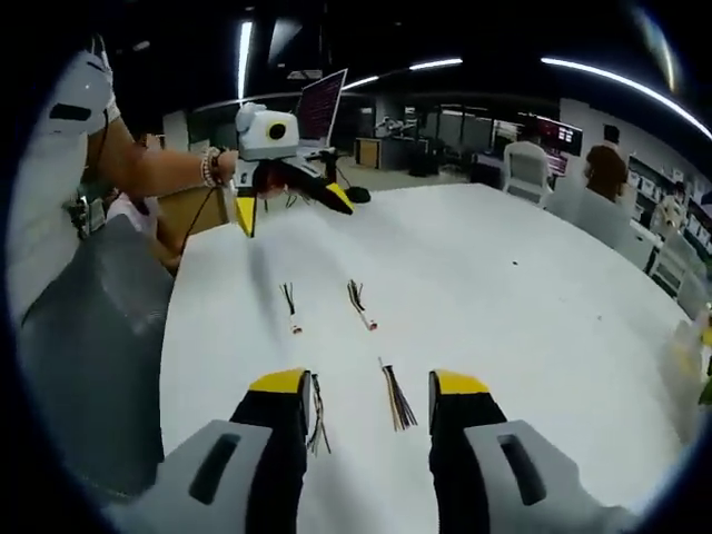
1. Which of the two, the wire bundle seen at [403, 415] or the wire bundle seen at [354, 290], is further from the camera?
The wire bundle seen at [354, 290] lies farther out.
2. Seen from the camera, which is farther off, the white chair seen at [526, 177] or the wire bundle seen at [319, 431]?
Probably the white chair.
